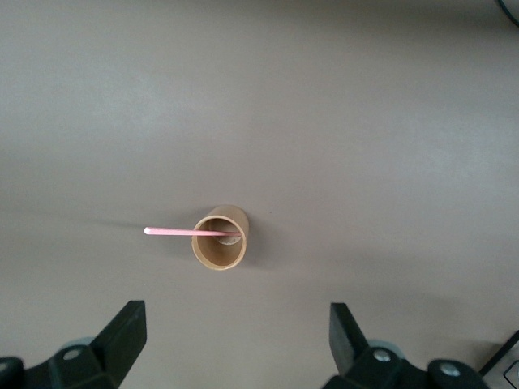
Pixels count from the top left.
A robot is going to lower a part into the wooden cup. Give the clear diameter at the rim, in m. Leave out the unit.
0.07
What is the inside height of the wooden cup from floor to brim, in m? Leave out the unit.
0.12
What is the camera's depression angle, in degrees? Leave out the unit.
83
